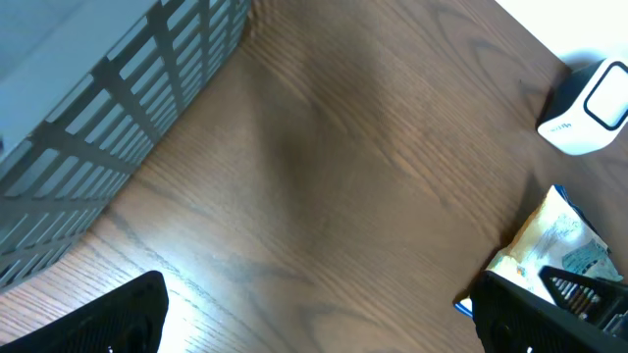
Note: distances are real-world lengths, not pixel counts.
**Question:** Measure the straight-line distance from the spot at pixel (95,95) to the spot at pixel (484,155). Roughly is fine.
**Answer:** 48 centimetres

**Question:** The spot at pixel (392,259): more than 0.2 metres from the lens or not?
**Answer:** yes

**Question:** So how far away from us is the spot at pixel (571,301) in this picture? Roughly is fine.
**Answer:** 32 centimetres

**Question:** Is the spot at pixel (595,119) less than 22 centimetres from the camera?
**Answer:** no

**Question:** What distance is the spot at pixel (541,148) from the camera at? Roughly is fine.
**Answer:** 50 centimetres

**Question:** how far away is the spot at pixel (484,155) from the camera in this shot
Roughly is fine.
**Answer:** 47 centimetres

